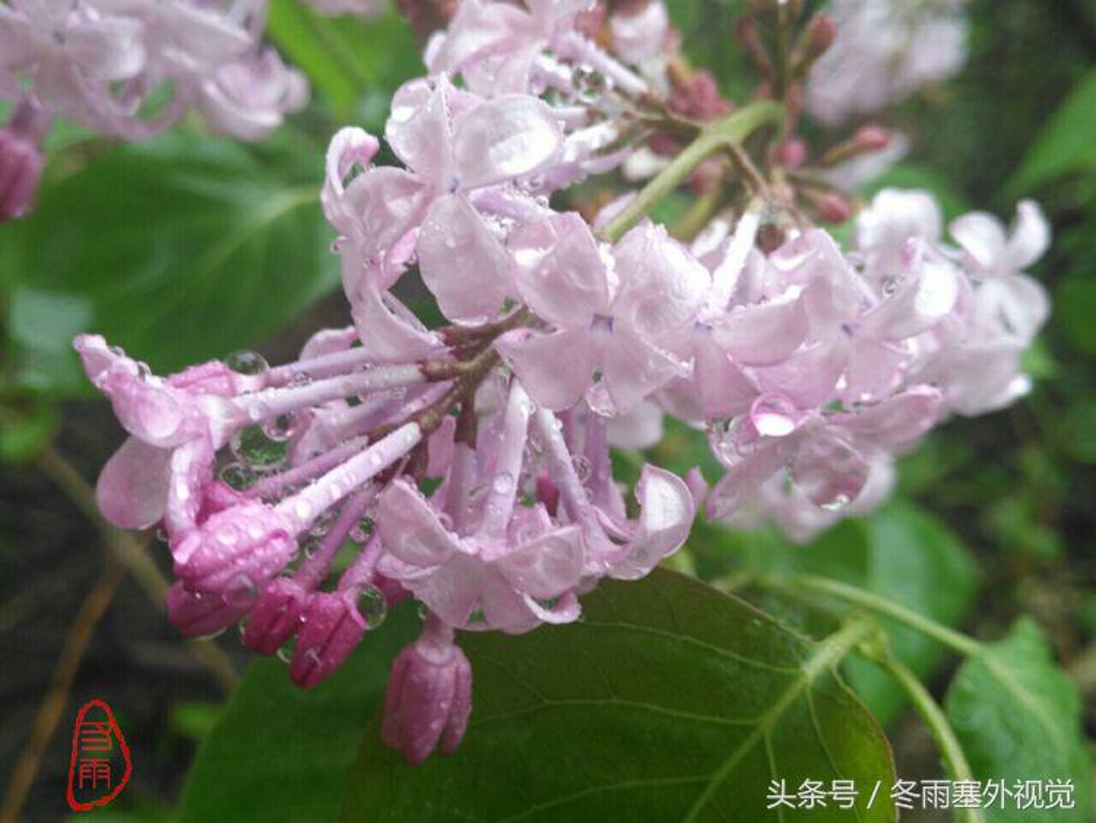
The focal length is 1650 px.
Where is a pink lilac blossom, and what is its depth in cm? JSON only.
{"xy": [542, 382], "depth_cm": 12.9}
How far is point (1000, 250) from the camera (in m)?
0.169
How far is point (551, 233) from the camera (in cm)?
12.6
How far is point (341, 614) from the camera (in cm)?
12.9
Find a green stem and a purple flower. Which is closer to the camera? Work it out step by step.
Green stem: at (881, 607), depth ≈ 18.1 cm
Purple flower: at (428, 695), depth ≈ 13.3 cm
Comparison: 13.3 < 18.1
Closer to the camera: purple flower
